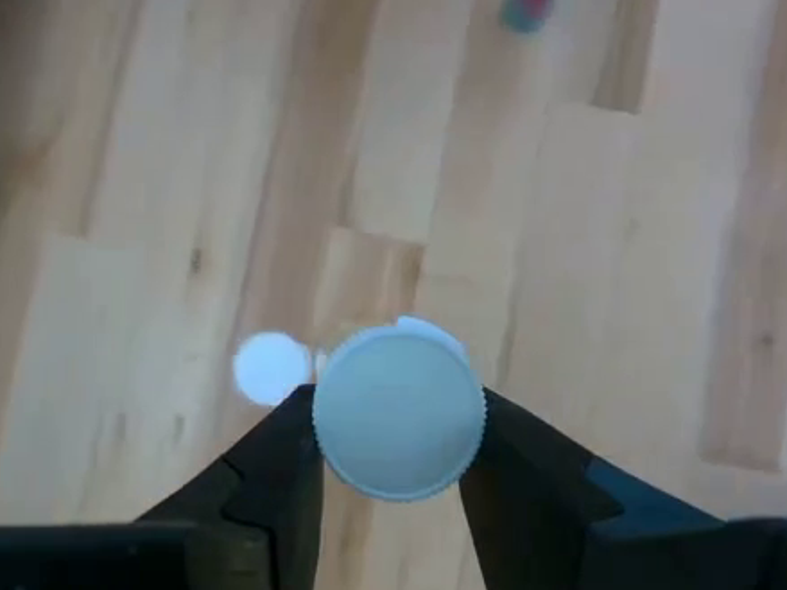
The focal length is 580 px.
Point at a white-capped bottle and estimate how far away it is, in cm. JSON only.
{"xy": [400, 413], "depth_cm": 8.8}
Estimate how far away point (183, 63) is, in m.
0.28
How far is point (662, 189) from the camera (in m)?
0.27
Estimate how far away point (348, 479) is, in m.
0.09
